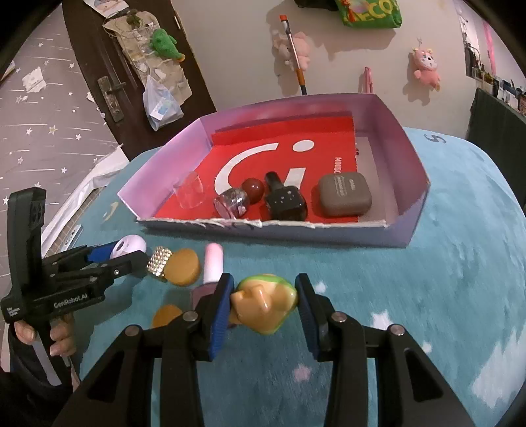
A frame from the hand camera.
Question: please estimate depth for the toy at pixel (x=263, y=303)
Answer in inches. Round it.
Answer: Looking through the camera, the toy at pixel (x=263, y=303) is about 4 in away.

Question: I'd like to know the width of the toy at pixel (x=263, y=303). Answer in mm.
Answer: A grasp on the toy at pixel (x=263, y=303) requires a jaw opening of about 32 mm.

